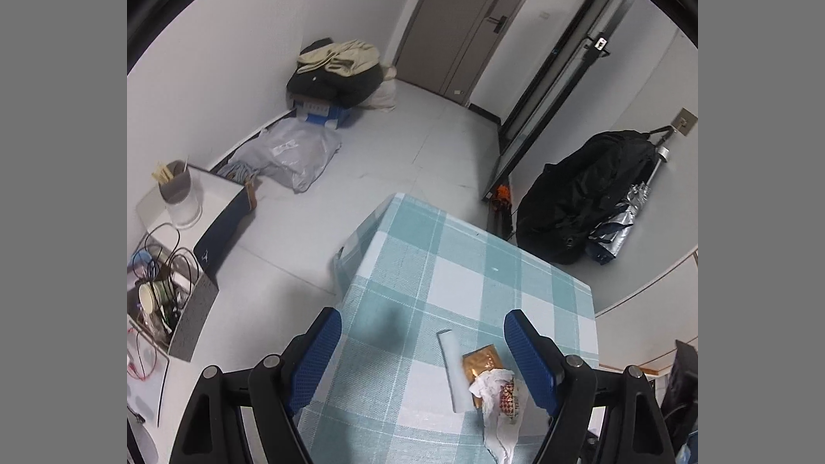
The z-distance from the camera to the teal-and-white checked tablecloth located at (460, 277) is 273 mm.
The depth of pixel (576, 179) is 388 mm.
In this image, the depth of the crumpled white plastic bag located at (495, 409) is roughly 179 mm.
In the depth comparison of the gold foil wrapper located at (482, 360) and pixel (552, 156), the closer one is the gold foil wrapper located at (482, 360).
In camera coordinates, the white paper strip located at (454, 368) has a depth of 199 mm.
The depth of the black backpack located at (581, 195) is 382 mm.
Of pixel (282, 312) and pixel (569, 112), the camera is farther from pixel (569, 112).
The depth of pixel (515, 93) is 1646 mm.
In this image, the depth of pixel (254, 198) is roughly 622 mm.
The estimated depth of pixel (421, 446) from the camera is 147 mm.
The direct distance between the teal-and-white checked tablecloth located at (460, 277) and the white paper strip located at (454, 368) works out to 108 mm.
